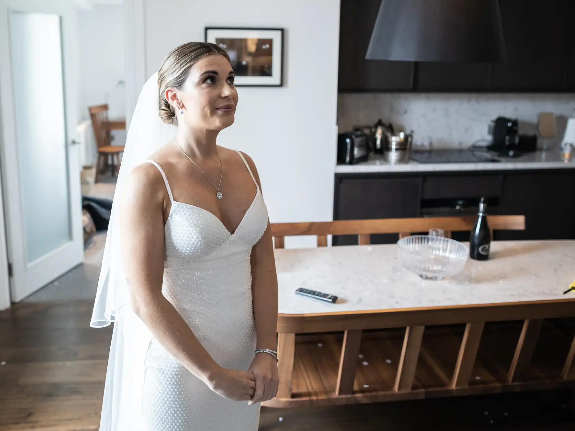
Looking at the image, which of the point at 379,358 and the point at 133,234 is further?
the point at 379,358

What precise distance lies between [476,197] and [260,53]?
174cm

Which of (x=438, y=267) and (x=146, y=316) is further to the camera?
(x=438, y=267)

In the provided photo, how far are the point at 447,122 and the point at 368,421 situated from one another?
2.72m

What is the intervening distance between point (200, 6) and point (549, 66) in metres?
2.49

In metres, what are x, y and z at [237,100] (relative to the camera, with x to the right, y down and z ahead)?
(-0.12, -0.27, 1.39)

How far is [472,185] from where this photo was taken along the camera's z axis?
4067mm

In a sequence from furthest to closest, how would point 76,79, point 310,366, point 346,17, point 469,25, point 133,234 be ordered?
1. point 76,79
2. point 346,17
3. point 310,366
4. point 469,25
5. point 133,234

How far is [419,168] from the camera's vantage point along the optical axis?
157 inches

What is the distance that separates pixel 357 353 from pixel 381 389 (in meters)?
0.24

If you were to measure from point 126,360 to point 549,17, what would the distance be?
382 cm

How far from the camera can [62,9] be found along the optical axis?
4.12m

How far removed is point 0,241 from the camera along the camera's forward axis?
3.62 meters

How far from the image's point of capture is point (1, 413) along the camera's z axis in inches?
103

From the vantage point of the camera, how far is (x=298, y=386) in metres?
2.05

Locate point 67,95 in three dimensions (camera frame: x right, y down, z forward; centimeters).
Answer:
(-156, -86, 425)

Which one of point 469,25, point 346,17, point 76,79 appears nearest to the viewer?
point 469,25

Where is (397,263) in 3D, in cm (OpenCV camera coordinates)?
(45, 20, 245)

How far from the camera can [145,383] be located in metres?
1.47

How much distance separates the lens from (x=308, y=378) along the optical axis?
2111mm

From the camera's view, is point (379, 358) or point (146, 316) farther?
point (379, 358)

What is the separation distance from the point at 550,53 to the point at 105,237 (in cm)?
382

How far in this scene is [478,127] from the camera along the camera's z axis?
4684 mm
